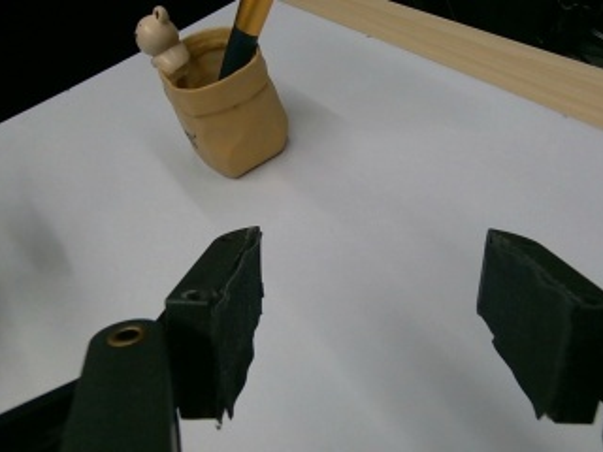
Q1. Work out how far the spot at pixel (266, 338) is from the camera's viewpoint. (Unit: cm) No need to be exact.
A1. 23 cm

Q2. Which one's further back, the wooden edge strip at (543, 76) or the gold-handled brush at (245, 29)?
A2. The wooden edge strip

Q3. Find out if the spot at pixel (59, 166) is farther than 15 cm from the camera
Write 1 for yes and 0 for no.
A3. 1

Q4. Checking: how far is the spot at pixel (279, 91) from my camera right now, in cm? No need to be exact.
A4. 37 cm

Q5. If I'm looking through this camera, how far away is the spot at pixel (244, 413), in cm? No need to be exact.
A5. 21 cm

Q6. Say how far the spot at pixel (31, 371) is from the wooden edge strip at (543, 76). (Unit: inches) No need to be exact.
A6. 17 in

